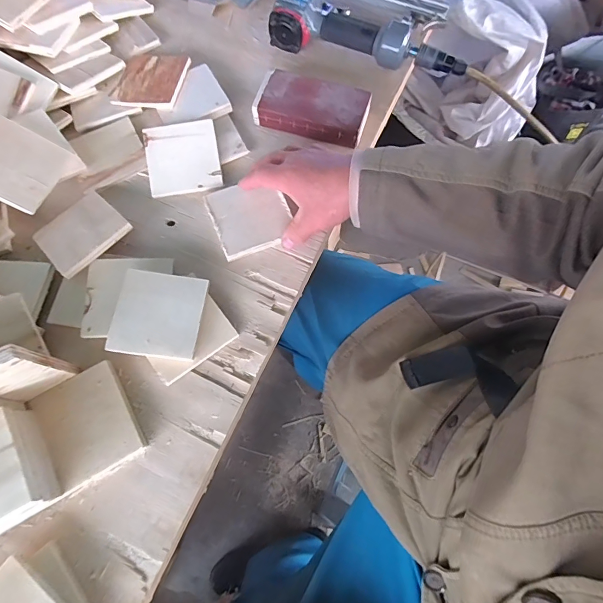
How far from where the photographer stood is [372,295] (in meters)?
0.547

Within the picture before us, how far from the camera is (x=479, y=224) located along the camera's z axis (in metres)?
0.364

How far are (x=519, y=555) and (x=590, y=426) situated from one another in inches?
3.37

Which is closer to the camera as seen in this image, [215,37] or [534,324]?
[534,324]

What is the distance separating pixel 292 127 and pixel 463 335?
0.346m

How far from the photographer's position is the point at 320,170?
15.82 inches

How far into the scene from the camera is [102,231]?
45.8 centimetres

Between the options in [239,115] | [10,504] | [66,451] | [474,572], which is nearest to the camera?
[474,572]

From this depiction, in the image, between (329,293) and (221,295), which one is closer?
(221,295)

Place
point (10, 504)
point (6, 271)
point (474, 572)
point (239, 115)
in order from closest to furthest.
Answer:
1. point (474, 572)
2. point (10, 504)
3. point (6, 271)
4. point (239, 115)

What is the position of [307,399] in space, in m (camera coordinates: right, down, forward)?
(0.015, 0.261, 1.035)

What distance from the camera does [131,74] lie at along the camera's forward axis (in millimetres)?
555

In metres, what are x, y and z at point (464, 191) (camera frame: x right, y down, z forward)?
(0.150, -0.101, 0.356)

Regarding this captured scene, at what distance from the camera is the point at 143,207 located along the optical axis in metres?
0.502

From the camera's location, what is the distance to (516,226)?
1.139 ft

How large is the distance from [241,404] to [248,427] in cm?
64.2

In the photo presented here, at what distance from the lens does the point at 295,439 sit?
100.4 centimetres

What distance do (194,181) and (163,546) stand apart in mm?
412

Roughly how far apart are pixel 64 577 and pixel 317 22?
73.0cm

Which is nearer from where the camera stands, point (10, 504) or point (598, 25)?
point (10, 504)

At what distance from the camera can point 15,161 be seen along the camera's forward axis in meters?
0.464

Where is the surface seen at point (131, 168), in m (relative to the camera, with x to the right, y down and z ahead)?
(-0.227, -0.177, 0.516)

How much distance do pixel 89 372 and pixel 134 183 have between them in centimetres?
25.2
